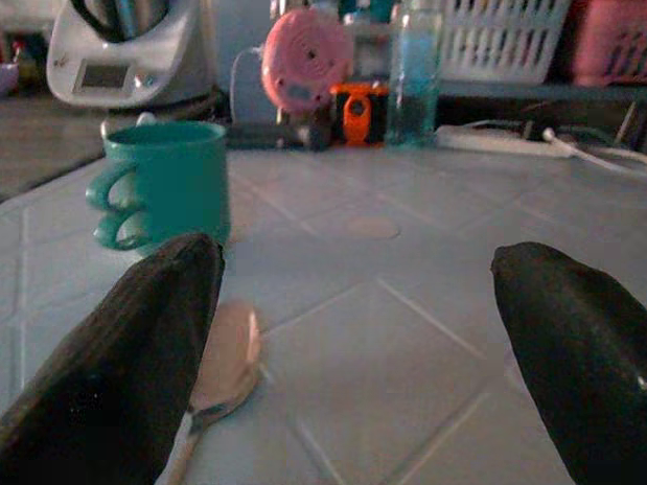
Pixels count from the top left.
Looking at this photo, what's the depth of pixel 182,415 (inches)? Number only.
3.0
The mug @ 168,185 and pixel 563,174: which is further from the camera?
pixel 563,174
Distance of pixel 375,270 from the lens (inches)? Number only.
11.9
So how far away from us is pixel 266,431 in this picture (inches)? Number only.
7.1
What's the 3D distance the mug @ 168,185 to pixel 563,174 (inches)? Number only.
18.1
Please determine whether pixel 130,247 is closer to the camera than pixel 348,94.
Yes.
